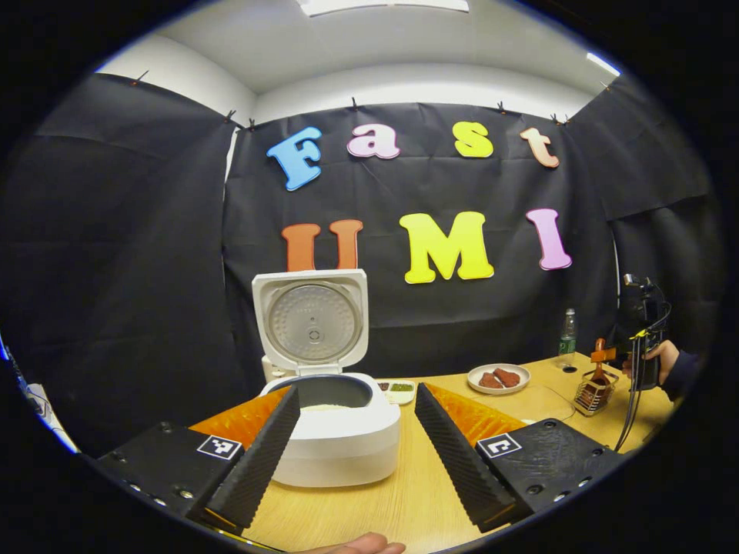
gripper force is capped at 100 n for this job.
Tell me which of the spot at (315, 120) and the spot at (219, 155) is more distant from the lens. the spot at (315, 120)
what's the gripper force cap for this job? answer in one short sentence the gripper force is capped at 100 n.
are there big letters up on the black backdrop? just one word yes
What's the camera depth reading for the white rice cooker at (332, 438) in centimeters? 21.1 centimeters
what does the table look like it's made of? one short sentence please it looks like it's made of light-colored wood.
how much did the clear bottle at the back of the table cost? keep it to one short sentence i can't tell what the bottle cost from a photo.
